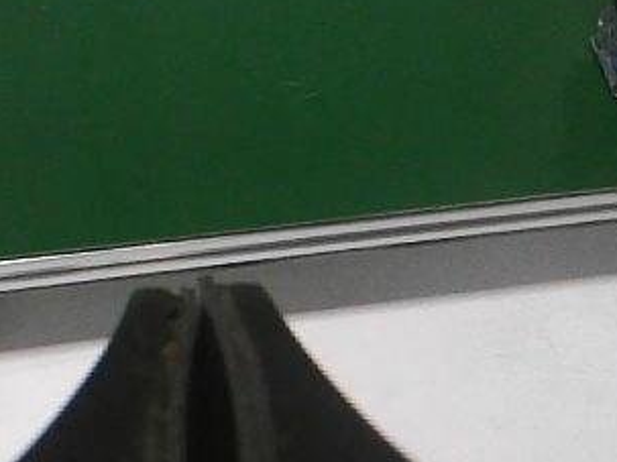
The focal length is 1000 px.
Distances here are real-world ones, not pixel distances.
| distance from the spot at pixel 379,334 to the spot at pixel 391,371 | 1.6 cm. |
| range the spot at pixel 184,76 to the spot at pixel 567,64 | 16.0 cm. |
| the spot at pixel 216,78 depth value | 39.9 cm. |
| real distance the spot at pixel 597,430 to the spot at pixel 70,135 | 23.8 cm. |
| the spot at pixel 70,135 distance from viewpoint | 37.3 cm. |
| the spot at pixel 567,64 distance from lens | 42.9 cm. |
